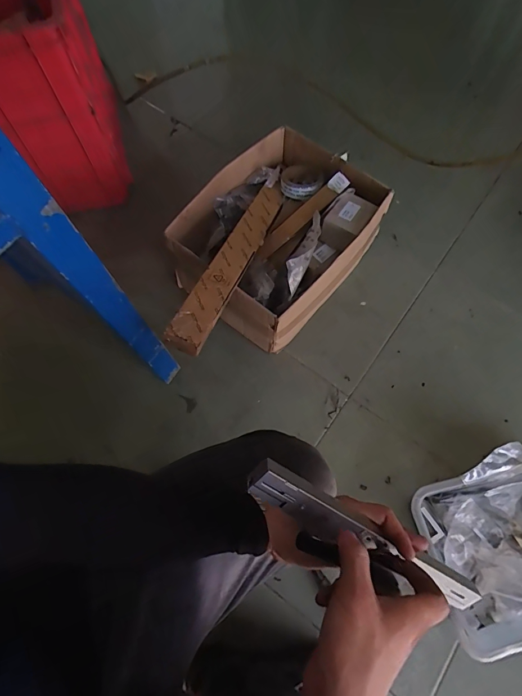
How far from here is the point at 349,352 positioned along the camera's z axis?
0.881 m

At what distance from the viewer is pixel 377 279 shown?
0.954 m

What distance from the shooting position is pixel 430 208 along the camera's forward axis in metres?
1.044

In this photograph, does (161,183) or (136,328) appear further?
(161,183)

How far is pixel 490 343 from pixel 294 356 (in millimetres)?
466

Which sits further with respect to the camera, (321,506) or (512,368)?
(512,368)

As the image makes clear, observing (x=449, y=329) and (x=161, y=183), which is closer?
(x=449, y=329)

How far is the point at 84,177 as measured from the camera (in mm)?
1042

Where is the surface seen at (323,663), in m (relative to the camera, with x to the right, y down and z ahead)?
(0.044, 0.222, 0.265)

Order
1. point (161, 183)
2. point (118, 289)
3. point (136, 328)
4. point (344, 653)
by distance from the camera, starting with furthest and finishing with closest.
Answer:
point (161, 183), point (136, 328), point (118, 289), point (344, 653)

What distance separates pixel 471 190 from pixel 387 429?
71.4cm

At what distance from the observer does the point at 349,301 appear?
925 mm

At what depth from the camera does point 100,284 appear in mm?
516

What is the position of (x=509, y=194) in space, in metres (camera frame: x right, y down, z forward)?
(0.682, -0.421, 1.034)

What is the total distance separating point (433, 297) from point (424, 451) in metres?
0.380

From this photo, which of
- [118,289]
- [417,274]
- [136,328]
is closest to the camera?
[118,289]

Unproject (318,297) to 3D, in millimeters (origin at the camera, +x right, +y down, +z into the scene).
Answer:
(120, -107, 793)

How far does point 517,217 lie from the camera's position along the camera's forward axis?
3.425 ft

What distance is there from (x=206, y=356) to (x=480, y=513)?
2.120 feet

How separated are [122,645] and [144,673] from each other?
1.40 inches

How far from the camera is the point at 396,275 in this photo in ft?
3.134

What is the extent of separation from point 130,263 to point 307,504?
28.79 inches

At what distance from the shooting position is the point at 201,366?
871 millimetres
